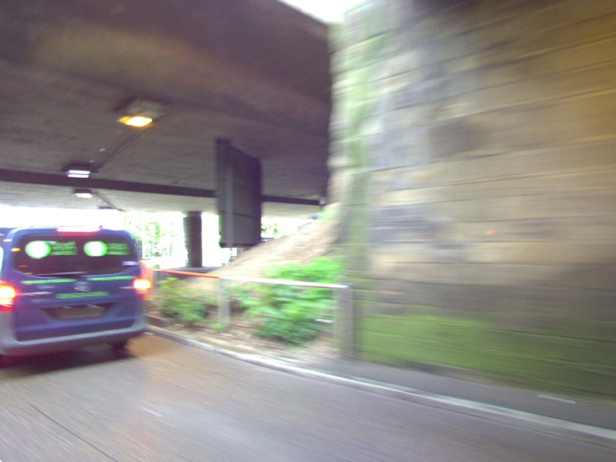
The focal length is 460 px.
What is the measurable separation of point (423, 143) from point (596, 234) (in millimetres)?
1965

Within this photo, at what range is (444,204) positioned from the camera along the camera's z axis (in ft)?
16.2

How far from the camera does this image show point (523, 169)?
14.6ft

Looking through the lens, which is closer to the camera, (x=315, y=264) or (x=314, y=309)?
(x=314, y=309)

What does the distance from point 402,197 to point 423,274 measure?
899 mm

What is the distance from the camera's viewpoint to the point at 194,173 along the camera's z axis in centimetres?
1766

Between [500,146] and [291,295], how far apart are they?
362 centimetres

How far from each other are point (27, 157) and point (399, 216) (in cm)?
1352

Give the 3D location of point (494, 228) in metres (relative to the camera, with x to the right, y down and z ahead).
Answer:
(1.87, -0.02, 4.62)

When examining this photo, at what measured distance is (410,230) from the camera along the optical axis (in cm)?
523

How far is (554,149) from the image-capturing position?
14.0 feet

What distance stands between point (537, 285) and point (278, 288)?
3618 mm

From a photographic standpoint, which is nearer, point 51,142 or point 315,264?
point 315,264

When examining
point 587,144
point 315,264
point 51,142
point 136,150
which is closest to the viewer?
point 587,144

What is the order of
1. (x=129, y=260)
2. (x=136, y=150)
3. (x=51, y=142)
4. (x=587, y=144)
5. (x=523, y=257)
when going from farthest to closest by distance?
(x=136, y=150), (x=51, y=142), (x=129, y=260), (x=523, y=257), (x=587, y=144)

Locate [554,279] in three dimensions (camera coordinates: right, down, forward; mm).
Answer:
(2266, 433, 4216)

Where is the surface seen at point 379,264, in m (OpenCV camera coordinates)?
(0.85, 0.39, 5.48)

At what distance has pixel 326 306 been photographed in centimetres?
645

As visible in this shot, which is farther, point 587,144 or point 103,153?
point 103,153

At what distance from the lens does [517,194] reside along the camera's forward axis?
4481 millimetres

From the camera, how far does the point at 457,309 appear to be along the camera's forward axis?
476 cm

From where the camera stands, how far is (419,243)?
5135mm

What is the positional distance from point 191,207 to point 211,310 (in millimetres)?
23826
